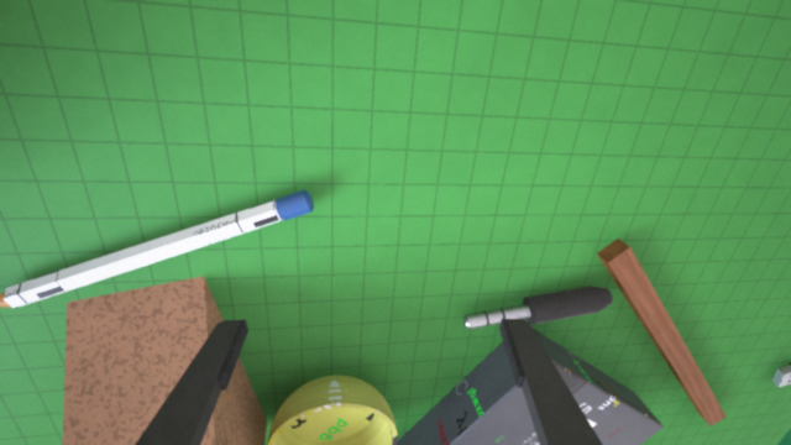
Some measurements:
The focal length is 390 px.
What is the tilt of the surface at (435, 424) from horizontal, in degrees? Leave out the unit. 90
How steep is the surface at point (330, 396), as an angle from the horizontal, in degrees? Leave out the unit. 86
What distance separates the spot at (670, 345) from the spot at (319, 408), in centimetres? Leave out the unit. 18
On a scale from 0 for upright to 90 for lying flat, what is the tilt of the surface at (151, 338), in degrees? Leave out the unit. 46
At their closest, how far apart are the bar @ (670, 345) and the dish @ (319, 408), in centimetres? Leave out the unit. 11
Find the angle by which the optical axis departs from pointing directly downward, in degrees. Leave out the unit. 29
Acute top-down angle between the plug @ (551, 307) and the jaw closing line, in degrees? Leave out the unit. 5
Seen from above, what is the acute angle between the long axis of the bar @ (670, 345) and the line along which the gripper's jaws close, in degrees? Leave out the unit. 50
